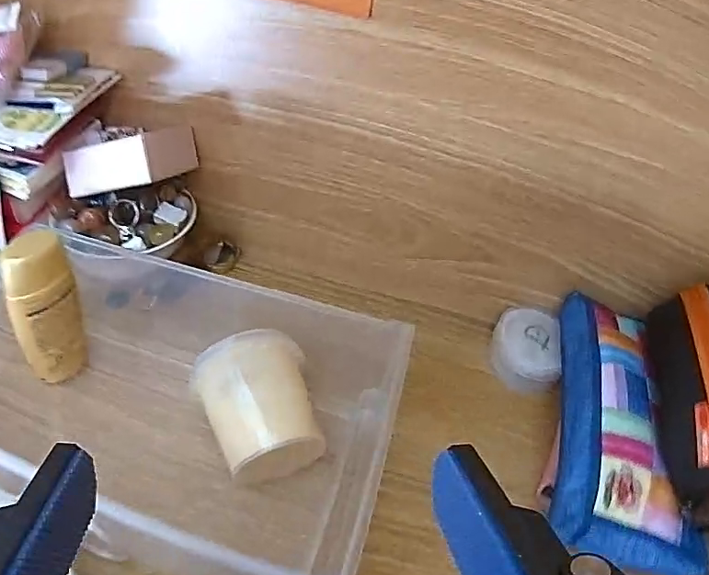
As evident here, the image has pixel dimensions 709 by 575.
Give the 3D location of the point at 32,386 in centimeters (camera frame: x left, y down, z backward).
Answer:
(20.8, 6.4, -32.3)

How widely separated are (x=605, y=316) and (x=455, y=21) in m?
0.223

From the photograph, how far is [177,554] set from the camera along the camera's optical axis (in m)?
0.216

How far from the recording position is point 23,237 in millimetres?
274

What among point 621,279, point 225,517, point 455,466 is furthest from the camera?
point 621,279

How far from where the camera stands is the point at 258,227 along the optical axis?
0.442 metres

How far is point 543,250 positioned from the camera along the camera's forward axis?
1.322ft

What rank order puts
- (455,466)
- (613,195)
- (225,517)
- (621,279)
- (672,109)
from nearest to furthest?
(455,466) → (225,517) → (672,109) → (613,195) → (621,279)

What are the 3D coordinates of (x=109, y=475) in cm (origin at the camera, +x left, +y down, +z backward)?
(13.8, 10.9, -29.2)

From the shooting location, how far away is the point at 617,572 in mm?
73

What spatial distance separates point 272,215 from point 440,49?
0.596ft

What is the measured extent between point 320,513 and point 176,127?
0.278 meters

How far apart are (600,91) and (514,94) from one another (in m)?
0.057

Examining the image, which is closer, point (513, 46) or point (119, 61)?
point (513, 46)

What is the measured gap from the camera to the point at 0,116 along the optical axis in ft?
1.023

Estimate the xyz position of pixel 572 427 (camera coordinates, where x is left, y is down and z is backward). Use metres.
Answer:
(-0.135, 0.083, -0.323)

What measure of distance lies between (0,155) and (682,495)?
0.484 meters

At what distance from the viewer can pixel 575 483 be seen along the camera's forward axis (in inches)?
11.35

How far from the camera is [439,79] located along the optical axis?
0.347m

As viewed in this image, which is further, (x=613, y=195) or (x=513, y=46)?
(x=613, y=195)

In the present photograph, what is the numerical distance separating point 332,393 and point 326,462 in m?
0.049

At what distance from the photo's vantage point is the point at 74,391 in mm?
328

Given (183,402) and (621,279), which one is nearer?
(183,402)
